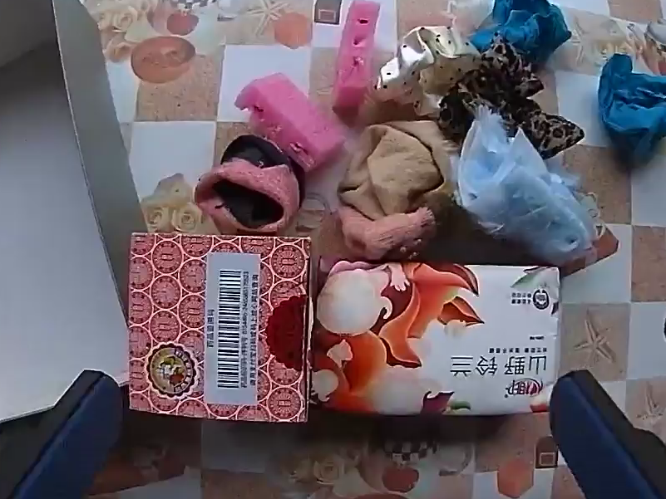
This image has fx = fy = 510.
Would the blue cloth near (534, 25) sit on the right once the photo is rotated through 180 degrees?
no
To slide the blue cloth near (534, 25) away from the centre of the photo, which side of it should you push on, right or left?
left
